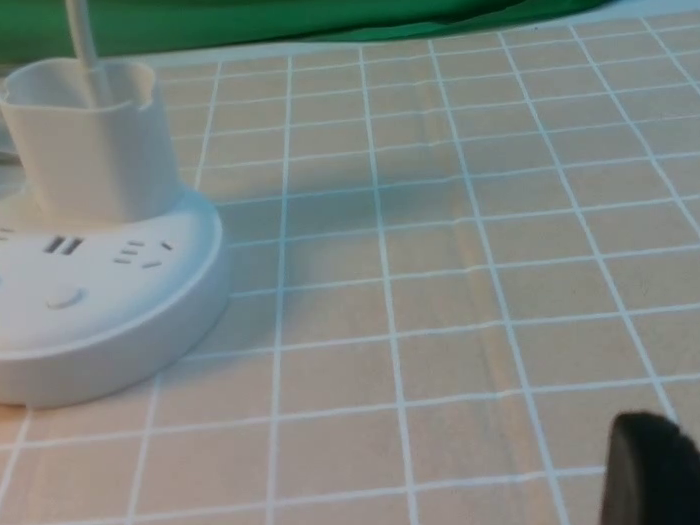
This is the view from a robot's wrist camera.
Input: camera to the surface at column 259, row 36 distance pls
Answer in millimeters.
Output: 636 mm
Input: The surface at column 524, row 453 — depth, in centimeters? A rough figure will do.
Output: 32 cm
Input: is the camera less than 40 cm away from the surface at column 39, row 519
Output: Yes
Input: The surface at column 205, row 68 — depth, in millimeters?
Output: 610 mm
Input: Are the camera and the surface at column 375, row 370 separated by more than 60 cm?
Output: No
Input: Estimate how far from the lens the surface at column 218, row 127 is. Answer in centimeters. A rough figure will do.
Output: 54 cm
